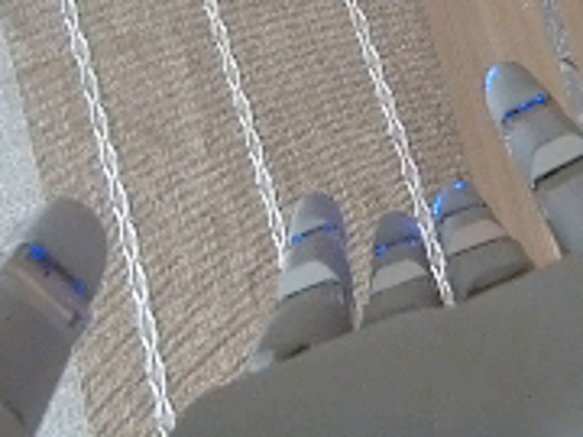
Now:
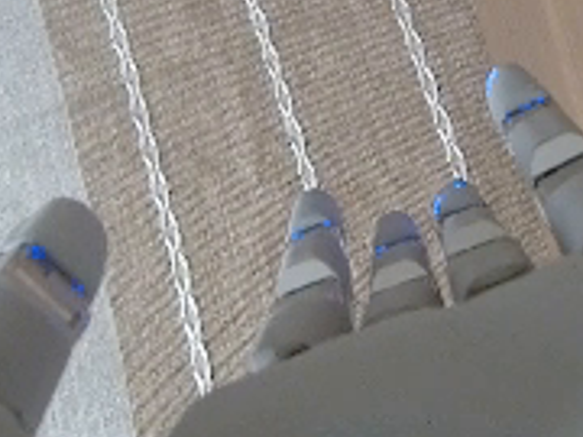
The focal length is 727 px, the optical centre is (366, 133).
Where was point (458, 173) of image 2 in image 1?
[399, 146]
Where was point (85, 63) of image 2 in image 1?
[35, 35]
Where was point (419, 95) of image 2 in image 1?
[364, 72]
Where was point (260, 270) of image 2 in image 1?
[211, 241]
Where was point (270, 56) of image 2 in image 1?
[219, 31]
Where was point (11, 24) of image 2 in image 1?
out of view
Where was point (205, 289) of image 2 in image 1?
[154, 257]
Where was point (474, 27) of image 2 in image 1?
[416, 6]
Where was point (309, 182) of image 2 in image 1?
[257, 156]
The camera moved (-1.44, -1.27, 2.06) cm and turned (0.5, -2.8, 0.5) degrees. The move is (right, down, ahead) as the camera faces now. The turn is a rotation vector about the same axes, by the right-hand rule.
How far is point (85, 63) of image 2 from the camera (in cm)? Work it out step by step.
Match in image 1: (35, 35)
Lens distortion: small, but non-square pixels can throw off triangulation
Estimated depth ≈ 53.3 cm
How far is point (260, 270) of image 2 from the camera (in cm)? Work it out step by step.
Match in image 1: (211, 241)
Lens distortion: small, but non-square pixels can throw off triangulation
Estimated depth ≈ 48.5 cm
